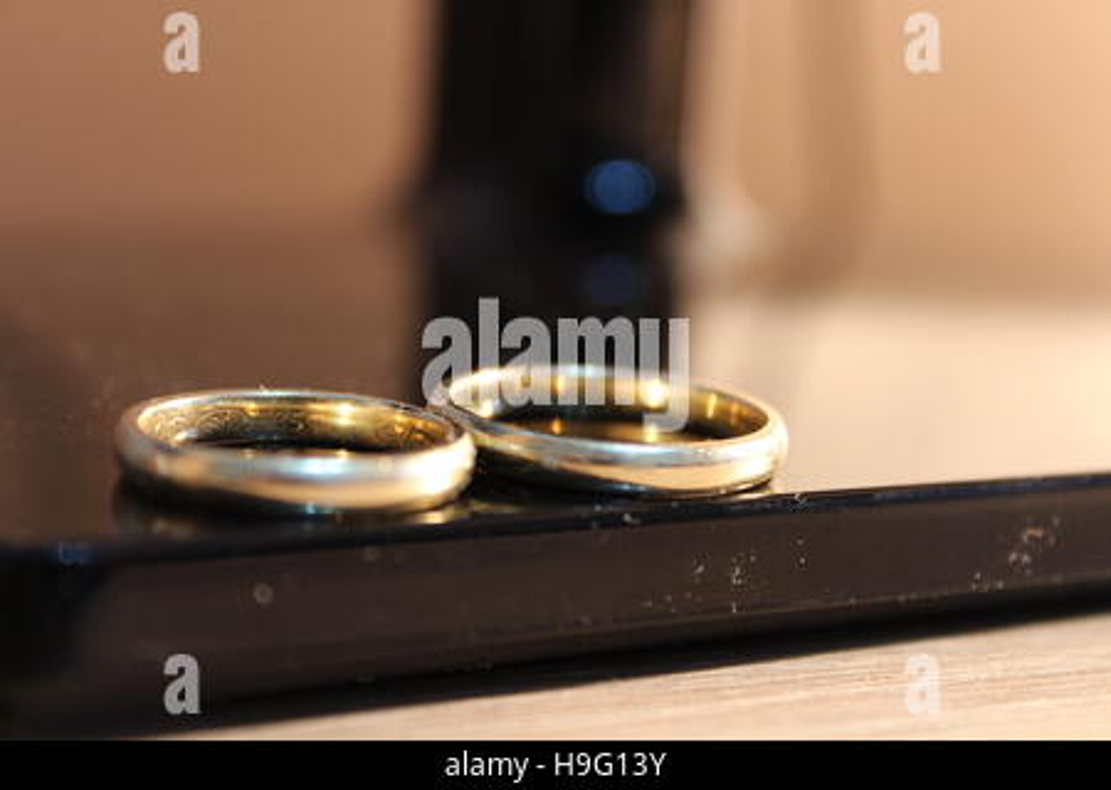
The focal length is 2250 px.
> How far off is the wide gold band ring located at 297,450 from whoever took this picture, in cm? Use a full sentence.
The estimated depth of the wide gold band ring located at 297,450 from the camera is 14.1 centimeters.
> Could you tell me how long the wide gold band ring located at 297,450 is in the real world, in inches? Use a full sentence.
The real-world length of the wide gold band ring located at 297,450 comes to approximately 0.8 inches.
